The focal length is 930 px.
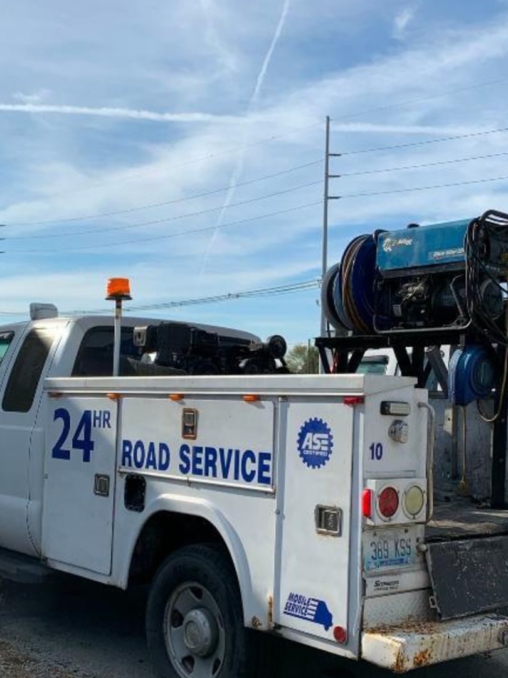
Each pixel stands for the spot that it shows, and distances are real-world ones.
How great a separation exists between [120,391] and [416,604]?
2.07 m

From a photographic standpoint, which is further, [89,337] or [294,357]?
[294,357]

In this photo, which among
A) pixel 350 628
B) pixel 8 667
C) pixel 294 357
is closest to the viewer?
pixel 350 628

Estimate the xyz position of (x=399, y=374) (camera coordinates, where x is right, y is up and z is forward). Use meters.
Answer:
(0.96, -0.24, 6.20)

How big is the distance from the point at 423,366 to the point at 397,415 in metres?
1.70

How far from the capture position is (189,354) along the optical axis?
19.8ft

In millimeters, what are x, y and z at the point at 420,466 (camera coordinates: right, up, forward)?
(716, -551, 3986)

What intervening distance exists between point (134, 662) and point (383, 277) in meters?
2.76

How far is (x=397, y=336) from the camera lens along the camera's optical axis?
5.18 meters

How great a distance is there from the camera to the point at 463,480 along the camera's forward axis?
5834 mm

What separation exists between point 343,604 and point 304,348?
22.0 metres

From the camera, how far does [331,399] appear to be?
3.87 meters

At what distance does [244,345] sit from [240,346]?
0.43ft

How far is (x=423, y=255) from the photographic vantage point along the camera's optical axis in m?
5.28

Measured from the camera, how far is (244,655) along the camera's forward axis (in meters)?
4.29

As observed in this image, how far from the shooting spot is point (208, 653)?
14.9ft

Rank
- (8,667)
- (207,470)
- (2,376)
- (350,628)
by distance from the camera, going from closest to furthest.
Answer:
(350,628) < (207,470) < (8,667) < (2,376)

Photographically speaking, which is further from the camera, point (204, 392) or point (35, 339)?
point (35, 339)

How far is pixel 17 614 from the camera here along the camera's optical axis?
678cm

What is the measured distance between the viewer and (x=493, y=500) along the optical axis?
542cm

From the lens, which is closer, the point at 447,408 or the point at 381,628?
the point at 381,628

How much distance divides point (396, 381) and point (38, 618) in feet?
13.0

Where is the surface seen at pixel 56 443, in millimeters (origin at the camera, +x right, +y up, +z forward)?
(-1204, -637, 5680)
